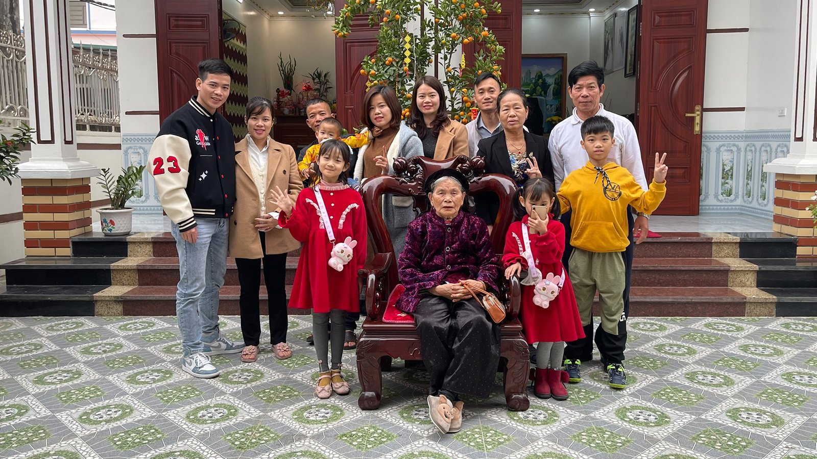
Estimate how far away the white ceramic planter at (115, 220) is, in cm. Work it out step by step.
Opposite edges: (96, 210), (133, 210)
True size ≈ 30.1 cm
Apparent size = 133 - 96 = 37 px
Focal length ≈ 620 px
Depth = focal length * true size / apparent size = 620 * 30.1 / 37 = 504.4 cm
